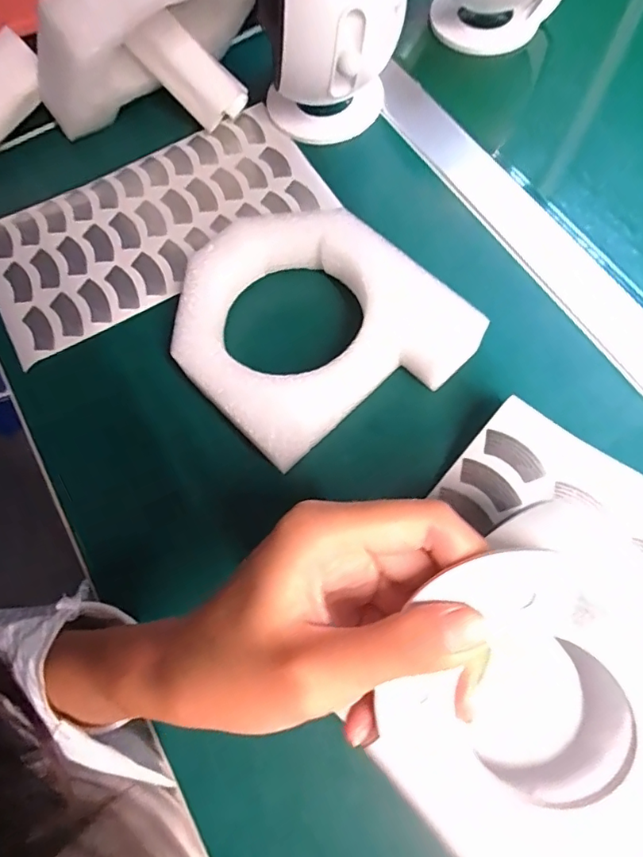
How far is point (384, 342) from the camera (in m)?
0.300
